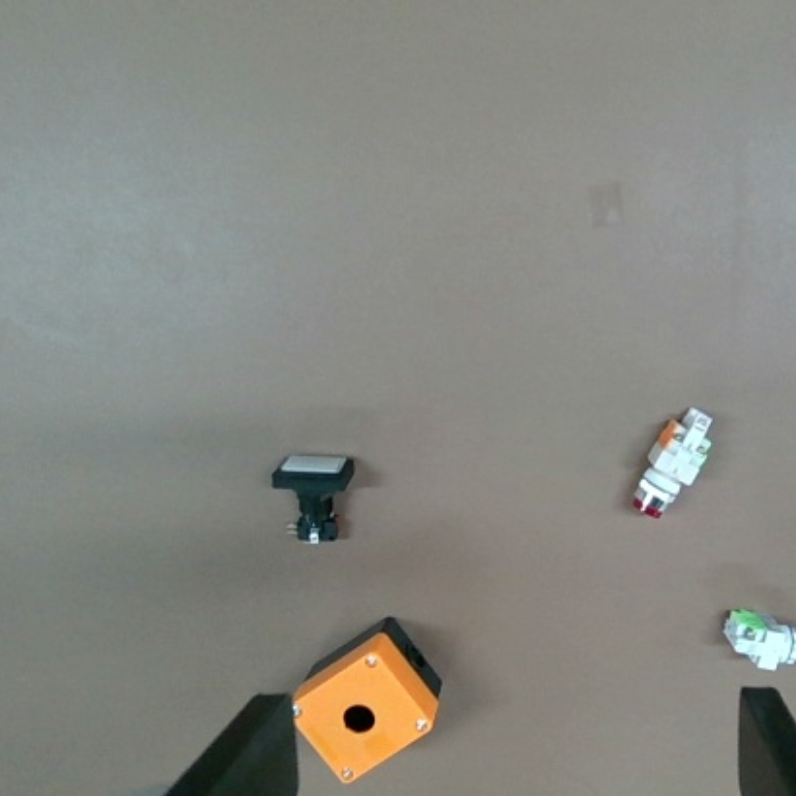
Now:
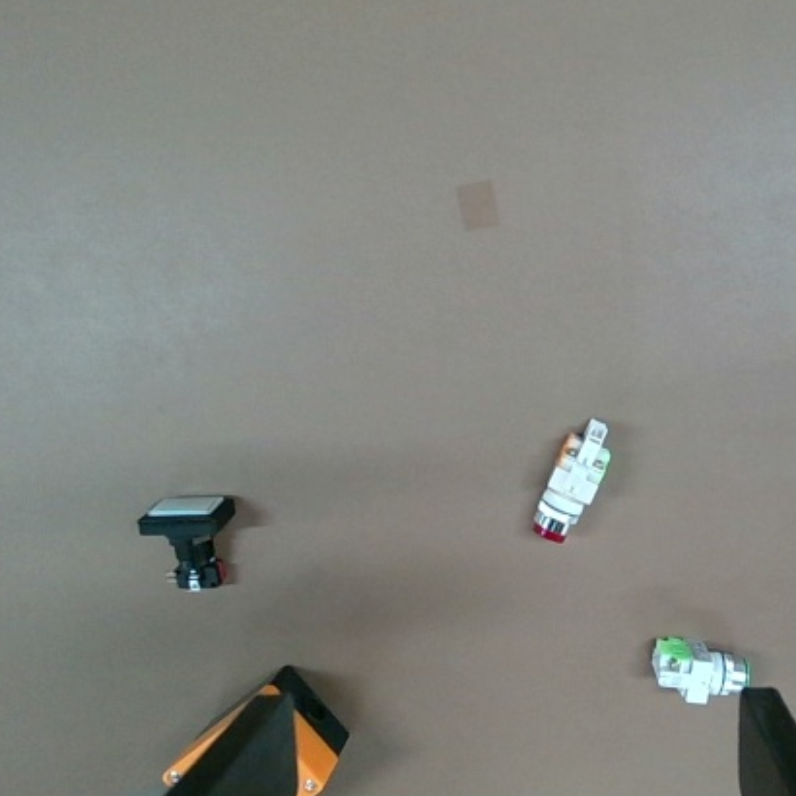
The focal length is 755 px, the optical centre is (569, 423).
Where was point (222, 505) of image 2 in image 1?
[346, 465]
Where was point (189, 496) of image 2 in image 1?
[314, 454]
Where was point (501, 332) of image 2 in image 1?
[617, 323]
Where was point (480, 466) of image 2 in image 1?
[586, 445]
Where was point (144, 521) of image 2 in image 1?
[278, 475]
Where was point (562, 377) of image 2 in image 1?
[667, 368]
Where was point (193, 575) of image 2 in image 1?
[313, 528]
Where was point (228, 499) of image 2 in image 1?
[349, 460]
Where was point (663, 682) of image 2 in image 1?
[738, 648]
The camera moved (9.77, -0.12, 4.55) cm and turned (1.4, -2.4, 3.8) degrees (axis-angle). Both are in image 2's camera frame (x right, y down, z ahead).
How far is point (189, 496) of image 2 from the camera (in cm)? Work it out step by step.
Match in image 1: (314, 454)
Lens distortion: small
With the camera's turn undone = (314, 454) rotated by (-1.4, 2.4, -3.8) degrees = (352, 488)
Shift in x = 352 - 189 = 163 px
Pixels from centre = 352 - 569 = -217 px
Depth = (focal length * move right - pixels from centre * move ahead) / shift = (755 * 9.77 - (-217) * 4.55) / 163 = (7376.35 - (-987.35)) / 163 = 8363.7 / 163 = 51.3 cm
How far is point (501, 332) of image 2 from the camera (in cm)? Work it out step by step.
Match in image 1: (617, 323)
Lens distortion: small
With the camera's turn undone = (617, 323) rotated by (-1.4, 2.4, -3.8) degrees = (643, 337)
Shift in x = 643 - 501 = 142 px
Pixels from centre = 643 - 569 = 74 px
Depth = (focal length * move right - pixels from centre * move ahead) / shift = (755 * 9.77 - 74 * 4.55) / 142 = (7376.35 - 336.7) / 142 = 7039.65 / 142 = 49.6 cm
